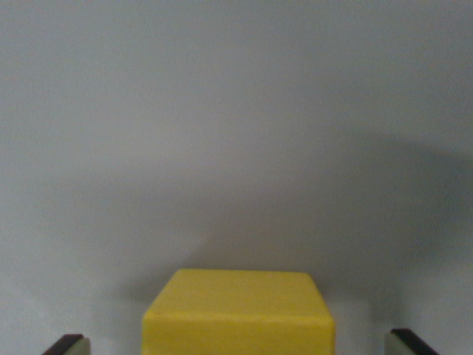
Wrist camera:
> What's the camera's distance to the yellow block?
0.105 metres
